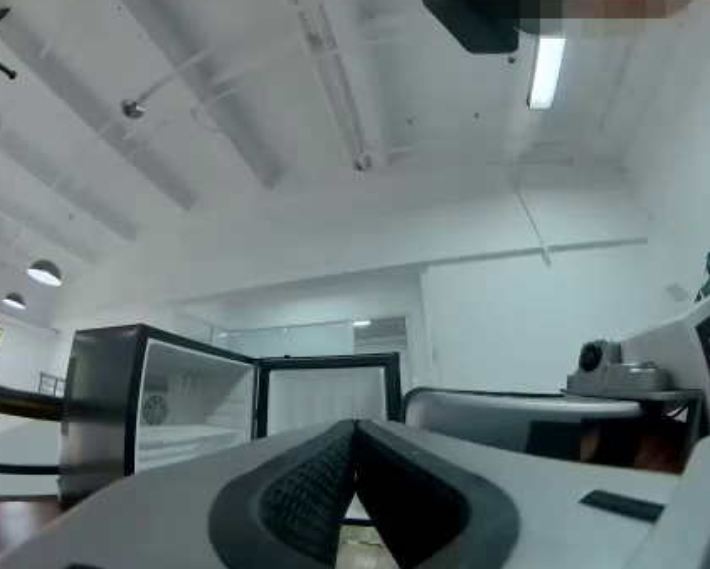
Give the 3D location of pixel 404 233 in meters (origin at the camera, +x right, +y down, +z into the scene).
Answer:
(0.488, -0.509, 2.461)

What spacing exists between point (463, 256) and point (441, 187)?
850 mm

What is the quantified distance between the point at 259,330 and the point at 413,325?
2.469 meters

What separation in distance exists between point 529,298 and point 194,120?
12.538ft

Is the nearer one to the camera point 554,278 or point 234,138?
point 554,278

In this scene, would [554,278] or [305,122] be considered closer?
[554,278]

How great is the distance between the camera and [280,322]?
12.139ft

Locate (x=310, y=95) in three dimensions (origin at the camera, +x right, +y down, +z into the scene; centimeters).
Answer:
(-44.0, -189.6, 220.8)

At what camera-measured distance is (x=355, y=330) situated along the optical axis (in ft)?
12.209

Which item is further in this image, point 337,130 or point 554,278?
point 337,130

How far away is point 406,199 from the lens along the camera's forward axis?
2611 millimetres

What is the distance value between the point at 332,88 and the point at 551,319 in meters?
2.842

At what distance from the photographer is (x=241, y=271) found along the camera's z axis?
287.0 cm

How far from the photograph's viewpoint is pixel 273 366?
0.787 metres

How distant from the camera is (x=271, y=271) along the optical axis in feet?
8.965

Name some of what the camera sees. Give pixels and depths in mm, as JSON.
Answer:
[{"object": "small black fridge", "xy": [160, 391], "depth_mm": 633}]

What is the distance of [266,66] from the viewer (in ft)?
6.230

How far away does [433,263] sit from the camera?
231.0 cm
